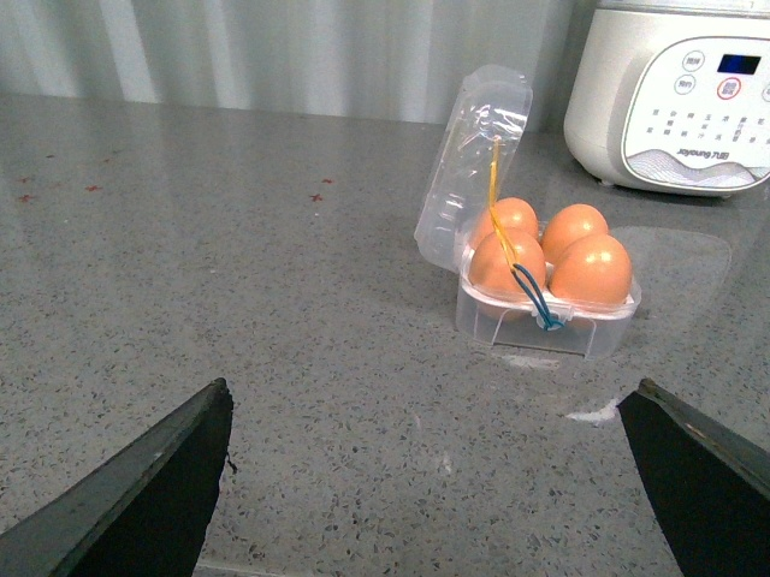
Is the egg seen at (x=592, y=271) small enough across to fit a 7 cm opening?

Yes.

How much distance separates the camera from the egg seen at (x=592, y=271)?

Looks like 25.2 cm.

